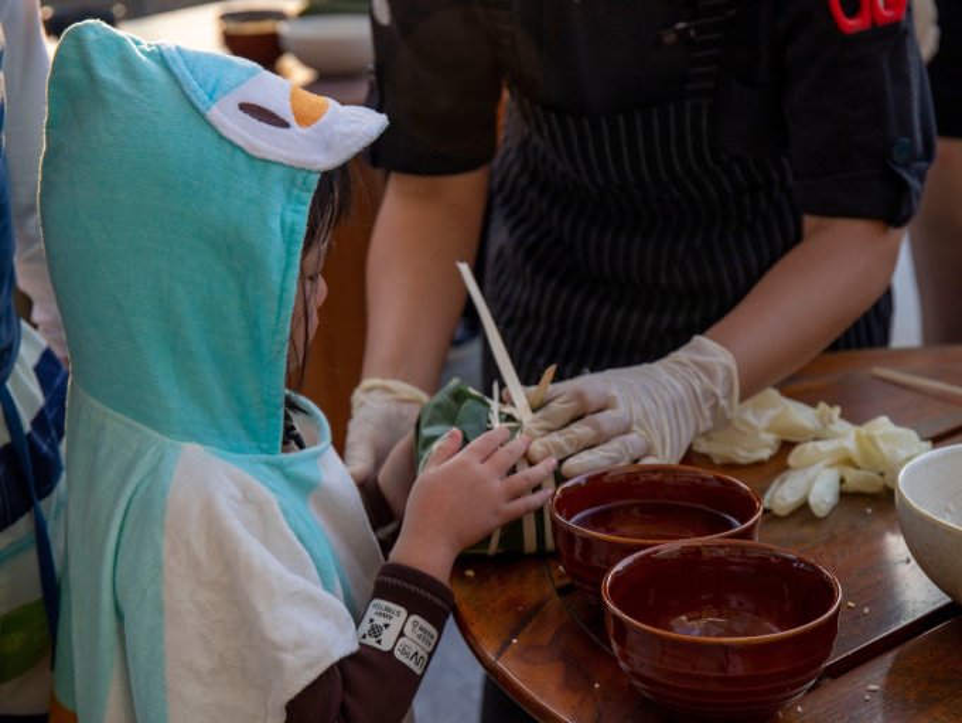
est. length of the red lacquer bowl at (642,515) = 14 cm
front-most of the discarded latex glove at (816,452), the penguin hood = the penguin hood
the white latex glove at (635,411) to the green banana leaf bundle at (474,426) dist = 13 cm
depth to the red lacquer bowl at (642,515) = 134 cm
the white ceramic bowl at (330,43)/the green banana leaf bundle farther from lens = the white ceramic bowl
